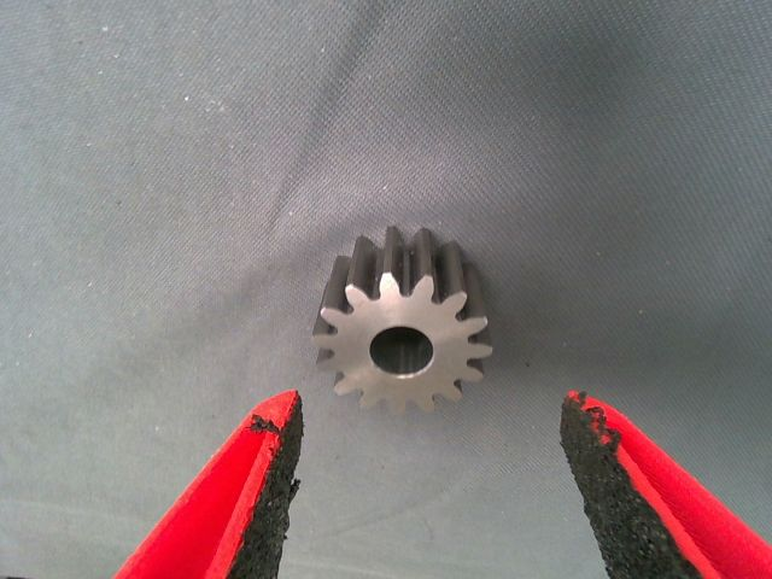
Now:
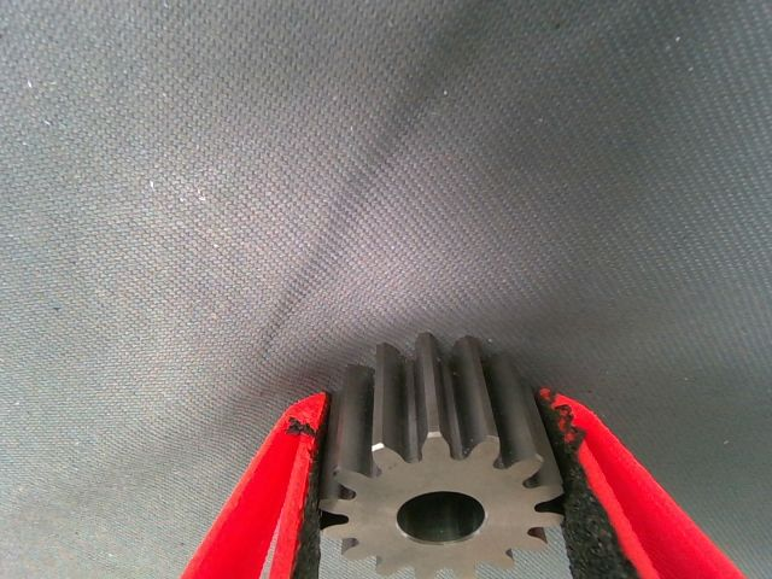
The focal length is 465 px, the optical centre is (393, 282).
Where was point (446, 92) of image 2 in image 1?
[387, 21]
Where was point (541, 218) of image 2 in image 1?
[464, 115]
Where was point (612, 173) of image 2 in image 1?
[511, 77]
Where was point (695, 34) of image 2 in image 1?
out of view
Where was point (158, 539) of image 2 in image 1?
[194, 412]
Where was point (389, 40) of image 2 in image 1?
out of view
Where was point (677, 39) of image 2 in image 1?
out of view
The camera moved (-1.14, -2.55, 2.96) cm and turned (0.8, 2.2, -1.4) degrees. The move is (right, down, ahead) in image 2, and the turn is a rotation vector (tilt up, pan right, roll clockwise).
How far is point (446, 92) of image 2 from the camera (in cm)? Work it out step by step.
Match in image 1: (387, 21)
Lens distortion: small
Without the rotation = (387, 21) rotated by (-0.8, -2.2, 1.4) degrees = (376, 29)
Shift in x = 376 - 446 = -70 px
Pixels from centre = 376 - 393 = -17 px
Depth = (focal length * move right - pixels from centre * move ahead) / shift = (465 * (-1.14) - (-17) * 2.96) / (-70) = (-530.1 - (-50.32)) / (-70) = -479.78 / (-70) = 6.9 cm
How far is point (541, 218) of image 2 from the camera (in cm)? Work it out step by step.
Match in image 1: (464, 115)
Lens distortion: small
Without the rotation = (464, 115) rotated by (-0.8, -2.2, 1.4) degrees = (449, 125)
Shift in y = 125 - 218 = -93 px
Pixels from centre = 125 - 282 = -157 px
Depth = (focal length * move down - pixels from centre * move ahead) / shift = (465 * (-2.55) - (-157) * 2.96) / (-93) = (-1185.75 - (-464.72)) / (-93) = -721.03 / (-93) = 7.8 cm
